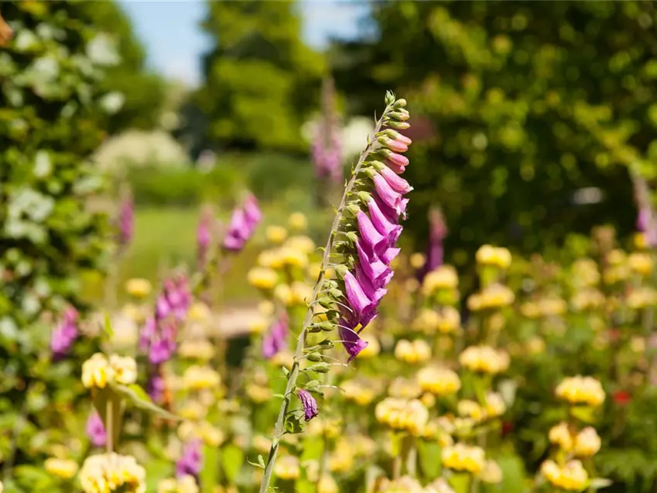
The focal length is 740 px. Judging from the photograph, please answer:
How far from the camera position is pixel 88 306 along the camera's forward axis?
4.00 metres

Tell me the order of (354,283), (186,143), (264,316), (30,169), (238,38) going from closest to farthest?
1. (354,283)
2. (30,169)
3. (264,316)
4. (238,38)
5. (186,143)

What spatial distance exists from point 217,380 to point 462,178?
4333 mm

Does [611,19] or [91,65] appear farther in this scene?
[611,19]

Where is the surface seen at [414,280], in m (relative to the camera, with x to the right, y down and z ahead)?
(0.55, 0.22, 4.73)

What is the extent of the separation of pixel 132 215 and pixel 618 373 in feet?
11.0

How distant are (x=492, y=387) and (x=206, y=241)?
84.1 inches

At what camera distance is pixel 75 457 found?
3145 millimetres

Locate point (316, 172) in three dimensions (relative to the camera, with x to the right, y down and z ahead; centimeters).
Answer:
(-10, -60, 606)

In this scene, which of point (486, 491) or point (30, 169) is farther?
point (30, 169)

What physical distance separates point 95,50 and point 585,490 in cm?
314

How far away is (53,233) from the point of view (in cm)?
376

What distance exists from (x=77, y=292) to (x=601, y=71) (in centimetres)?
475

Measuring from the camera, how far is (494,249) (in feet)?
11.9

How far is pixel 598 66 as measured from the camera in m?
6.35

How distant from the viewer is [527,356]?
498cm

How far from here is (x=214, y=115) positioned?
42011mm

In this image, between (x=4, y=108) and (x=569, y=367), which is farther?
(x=569, y=367)

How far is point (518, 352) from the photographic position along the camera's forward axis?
530cm

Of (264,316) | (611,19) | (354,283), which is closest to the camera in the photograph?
(354,283)

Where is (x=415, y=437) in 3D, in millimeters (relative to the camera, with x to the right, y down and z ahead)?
(281, 618, 2386)

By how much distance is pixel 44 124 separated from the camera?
373 centimetres

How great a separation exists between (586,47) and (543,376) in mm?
3523
